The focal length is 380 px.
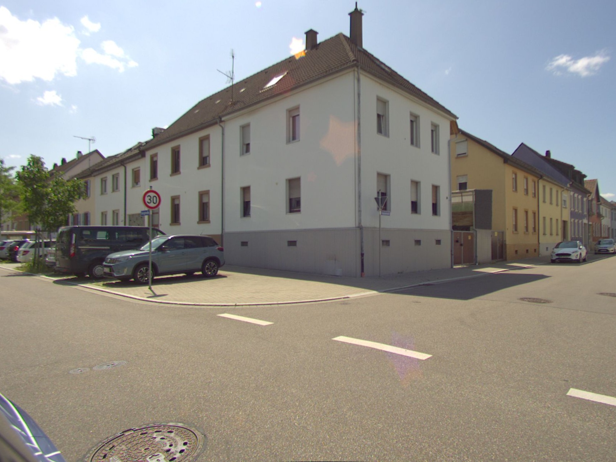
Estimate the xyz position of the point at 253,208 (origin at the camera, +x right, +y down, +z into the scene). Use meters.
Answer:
(-2.59, -1.06, 18.61)

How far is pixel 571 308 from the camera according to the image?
8.42 metres

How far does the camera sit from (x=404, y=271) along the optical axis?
1632 cm

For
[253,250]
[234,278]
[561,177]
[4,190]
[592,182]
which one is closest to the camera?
[234,278]

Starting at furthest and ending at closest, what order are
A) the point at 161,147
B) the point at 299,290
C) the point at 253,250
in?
the point at 161,147 > the point at 253,250 > the point at 299,290

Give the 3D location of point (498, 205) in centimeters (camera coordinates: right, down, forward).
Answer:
(1351, -179, 2658)

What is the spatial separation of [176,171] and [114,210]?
9.92 meters

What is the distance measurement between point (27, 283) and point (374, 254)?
41.4 feet

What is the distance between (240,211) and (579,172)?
44.9m

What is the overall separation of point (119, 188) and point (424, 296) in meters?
27.7

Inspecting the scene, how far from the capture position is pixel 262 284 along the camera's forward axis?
1290cm

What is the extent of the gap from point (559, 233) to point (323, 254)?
33.6 meters

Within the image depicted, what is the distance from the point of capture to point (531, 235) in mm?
30486

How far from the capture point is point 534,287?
39.9ft

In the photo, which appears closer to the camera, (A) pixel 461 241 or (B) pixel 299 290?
(B) pixel 299 290

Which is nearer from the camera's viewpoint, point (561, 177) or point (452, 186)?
point (452, 186)

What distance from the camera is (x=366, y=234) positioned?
14.6 m

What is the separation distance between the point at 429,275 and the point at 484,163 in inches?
582

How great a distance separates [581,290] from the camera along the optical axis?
36.2 feet

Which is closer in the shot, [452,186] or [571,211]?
[452,186]

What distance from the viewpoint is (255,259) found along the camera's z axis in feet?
60.1

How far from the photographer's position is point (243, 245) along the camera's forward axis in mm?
19211

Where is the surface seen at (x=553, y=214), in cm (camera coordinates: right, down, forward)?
(2357, -156, 3582)
